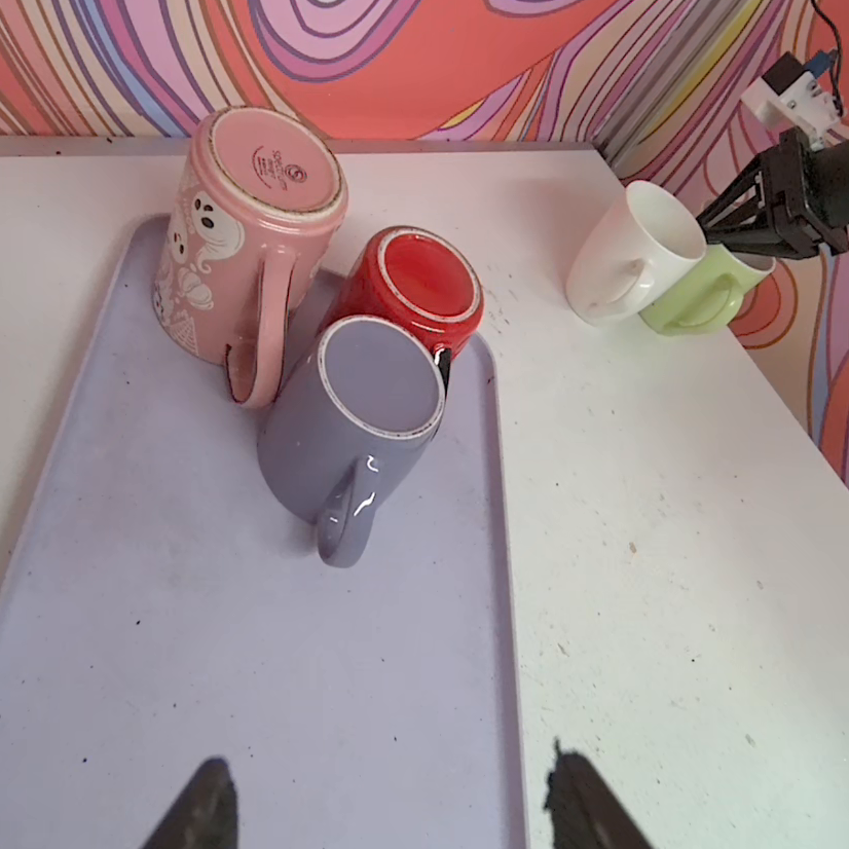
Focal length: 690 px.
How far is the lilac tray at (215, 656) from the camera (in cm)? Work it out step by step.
Physical span ≈ 27.7 cm
Edges: (2, 586), (521, 767)
Span in the image = sqrt((521 - 2)^2 + (767 - 586)^2) = 550 px
Distance = focal length * physical span / span in the image = 690 * 27.7 / 550 = 34.8 cm
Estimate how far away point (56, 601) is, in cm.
32.0
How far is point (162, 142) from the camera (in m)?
0.524
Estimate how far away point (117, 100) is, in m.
0.495
